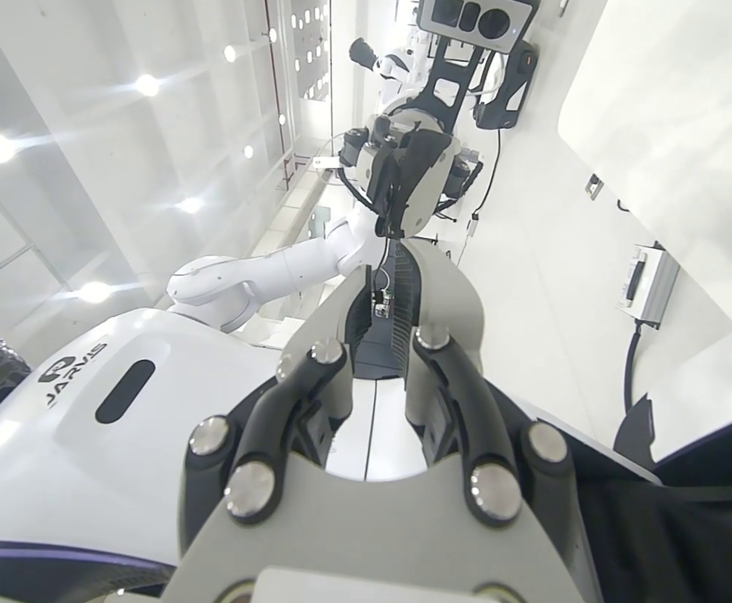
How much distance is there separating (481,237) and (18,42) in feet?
16.90

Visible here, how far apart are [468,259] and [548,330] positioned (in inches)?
72.04

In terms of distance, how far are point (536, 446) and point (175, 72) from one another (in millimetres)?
6211

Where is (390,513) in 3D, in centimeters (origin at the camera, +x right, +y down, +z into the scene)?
(0.4, 3.6, 6.1)

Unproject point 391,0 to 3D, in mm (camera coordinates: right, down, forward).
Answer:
(458, -5516, 5218)

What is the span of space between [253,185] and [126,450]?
6.82 meters

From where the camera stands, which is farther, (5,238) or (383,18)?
(383,18)

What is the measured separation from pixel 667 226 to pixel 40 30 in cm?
555.9

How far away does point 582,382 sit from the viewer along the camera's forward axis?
142.9 cm

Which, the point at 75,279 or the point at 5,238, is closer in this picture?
the point at 5,238

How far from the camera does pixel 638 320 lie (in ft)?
3.53

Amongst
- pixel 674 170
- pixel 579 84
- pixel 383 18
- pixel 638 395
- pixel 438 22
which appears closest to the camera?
pixel 438 22

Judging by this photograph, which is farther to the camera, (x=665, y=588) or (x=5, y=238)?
(x=5, y=238)

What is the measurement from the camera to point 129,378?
0.38 m

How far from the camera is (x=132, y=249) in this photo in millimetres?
4626

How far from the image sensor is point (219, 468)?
0.07 metres

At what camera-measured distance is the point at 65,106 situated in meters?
3.59

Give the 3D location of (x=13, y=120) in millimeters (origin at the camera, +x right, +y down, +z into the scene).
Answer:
(-3788, -1973, 3397)

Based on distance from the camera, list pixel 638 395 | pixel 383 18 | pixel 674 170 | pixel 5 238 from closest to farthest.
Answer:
1. pixel 674 170
2. pixel 638 395
3. pixel 5 238
4. pixel 383 18

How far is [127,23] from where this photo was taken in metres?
3.79

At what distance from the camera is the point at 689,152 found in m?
0.27

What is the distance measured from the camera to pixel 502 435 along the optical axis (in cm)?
6.8

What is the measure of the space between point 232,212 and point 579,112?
638.8 cm
